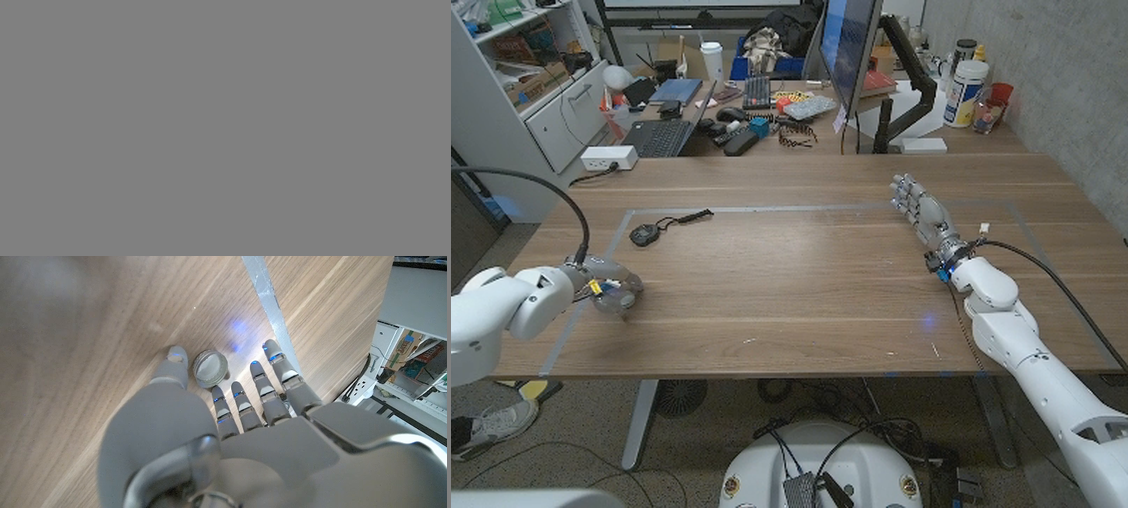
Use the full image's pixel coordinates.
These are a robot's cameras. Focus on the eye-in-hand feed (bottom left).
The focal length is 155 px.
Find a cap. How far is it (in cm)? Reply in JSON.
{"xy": [209, 368], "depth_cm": 17.9}
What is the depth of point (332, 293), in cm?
22.0
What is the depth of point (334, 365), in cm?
36.3
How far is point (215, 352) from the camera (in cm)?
16.6
